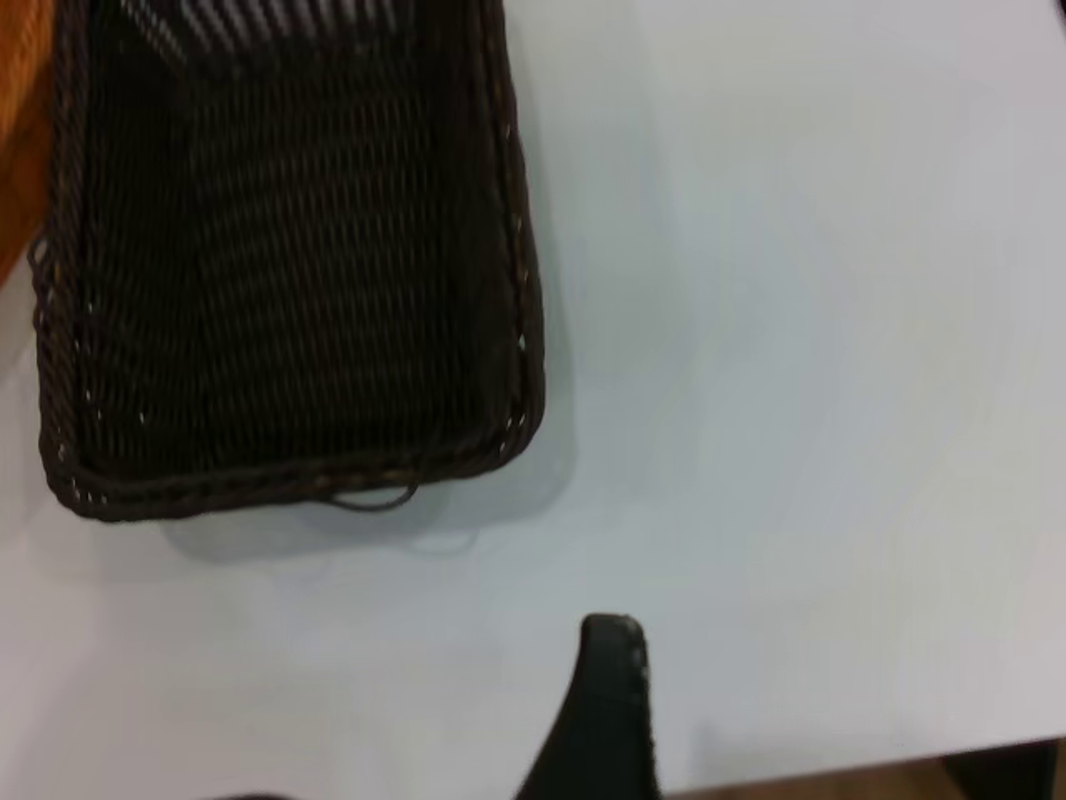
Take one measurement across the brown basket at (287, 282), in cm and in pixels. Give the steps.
Actual size ≈ 20.7 cm
Edges: (32, 263), (531, 240)
Size in the image = sqrt((531 - 32)^2 + (263 - 240)^2) = 500 px
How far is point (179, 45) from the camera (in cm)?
53.3
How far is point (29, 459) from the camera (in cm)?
49.4
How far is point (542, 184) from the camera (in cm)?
50.6
